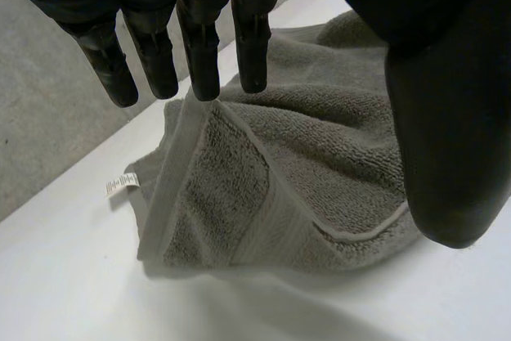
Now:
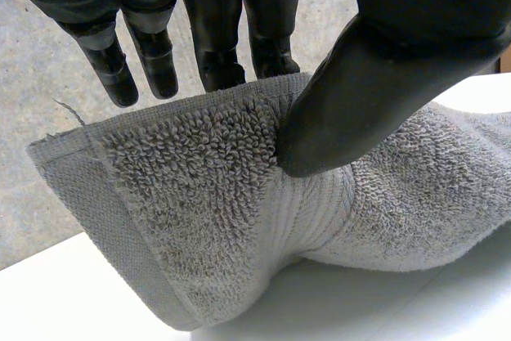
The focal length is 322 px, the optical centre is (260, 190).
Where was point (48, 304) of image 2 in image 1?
out of view
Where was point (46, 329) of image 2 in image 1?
out of view
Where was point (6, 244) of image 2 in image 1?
out of view
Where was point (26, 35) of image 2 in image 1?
out of view
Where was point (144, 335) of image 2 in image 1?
[61, 313]
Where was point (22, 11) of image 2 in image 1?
out of view
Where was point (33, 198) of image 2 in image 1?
out of view
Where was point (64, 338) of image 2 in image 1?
out of view
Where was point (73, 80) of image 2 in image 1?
out of view
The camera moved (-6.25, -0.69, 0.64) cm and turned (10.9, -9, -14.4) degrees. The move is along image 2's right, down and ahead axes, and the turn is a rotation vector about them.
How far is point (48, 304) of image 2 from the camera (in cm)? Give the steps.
Match in image 1: out of view, so can't triangulate
Depth ≈ 40.1 cm
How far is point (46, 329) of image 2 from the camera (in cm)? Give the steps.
Match in image 1: out of view, so can't triangulate
Depth ≈ 35.5 cm
